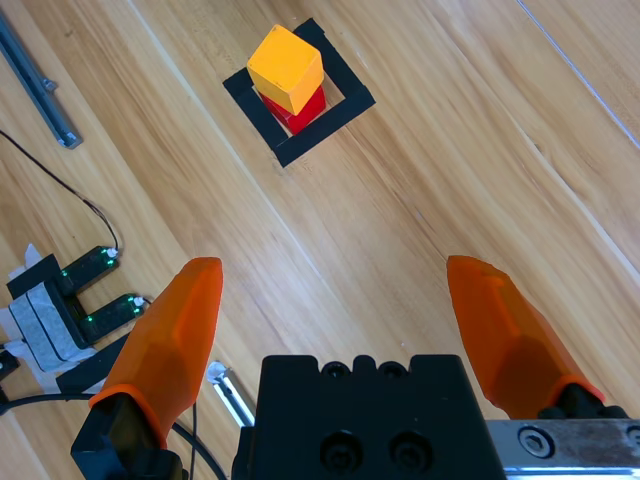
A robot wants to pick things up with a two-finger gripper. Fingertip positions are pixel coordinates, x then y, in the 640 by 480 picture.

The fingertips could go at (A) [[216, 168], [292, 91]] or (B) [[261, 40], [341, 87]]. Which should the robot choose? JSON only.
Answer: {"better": "B", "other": "finger_hits_object"}

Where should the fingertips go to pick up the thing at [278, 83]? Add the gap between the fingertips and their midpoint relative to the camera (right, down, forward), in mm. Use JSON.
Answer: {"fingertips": [[253, 114], [326, 44]], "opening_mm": 79, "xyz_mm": [-24, -133, 308]}

